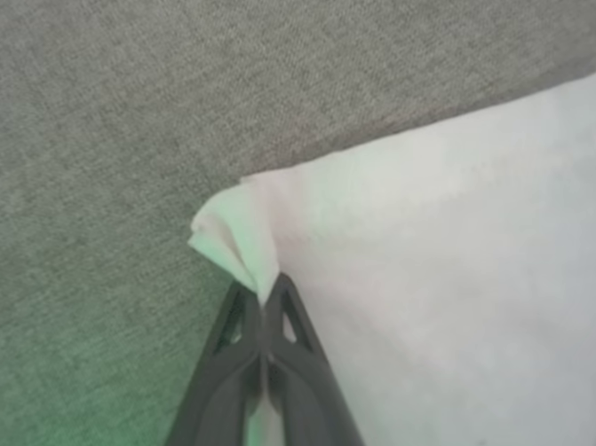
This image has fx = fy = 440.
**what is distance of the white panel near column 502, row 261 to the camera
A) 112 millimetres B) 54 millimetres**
A

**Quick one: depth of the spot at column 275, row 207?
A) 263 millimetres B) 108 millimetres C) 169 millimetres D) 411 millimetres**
B

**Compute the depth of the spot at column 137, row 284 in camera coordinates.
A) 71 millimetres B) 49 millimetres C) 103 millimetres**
C

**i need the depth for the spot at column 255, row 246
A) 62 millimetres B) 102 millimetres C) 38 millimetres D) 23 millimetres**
B

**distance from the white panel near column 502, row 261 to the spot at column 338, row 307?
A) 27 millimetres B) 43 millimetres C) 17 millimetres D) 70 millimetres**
B

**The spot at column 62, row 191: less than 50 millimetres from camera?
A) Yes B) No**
B

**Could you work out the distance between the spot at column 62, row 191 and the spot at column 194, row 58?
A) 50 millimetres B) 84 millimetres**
A

